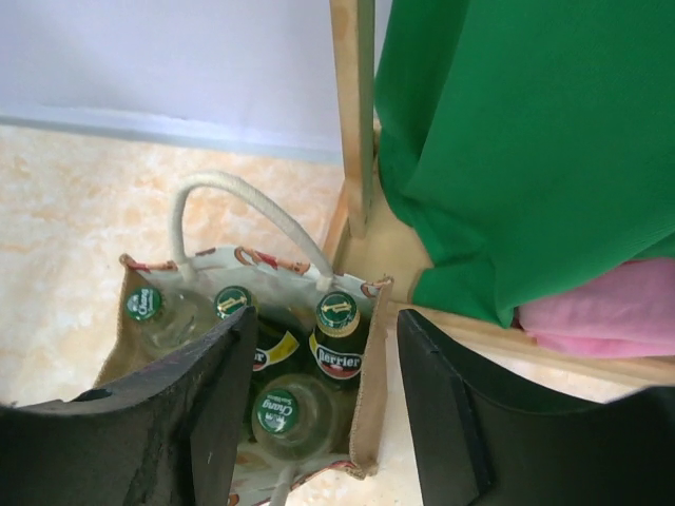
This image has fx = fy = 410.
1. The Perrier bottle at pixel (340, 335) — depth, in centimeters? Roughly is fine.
26 centimeters.
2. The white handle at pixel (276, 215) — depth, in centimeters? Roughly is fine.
24 centimeters.
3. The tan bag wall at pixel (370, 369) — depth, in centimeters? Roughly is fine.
30 centimeters.
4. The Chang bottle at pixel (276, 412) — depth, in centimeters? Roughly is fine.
25 centimeters.
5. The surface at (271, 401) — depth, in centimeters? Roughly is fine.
25 centimeters.
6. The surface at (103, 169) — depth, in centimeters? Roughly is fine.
56 centimeters.
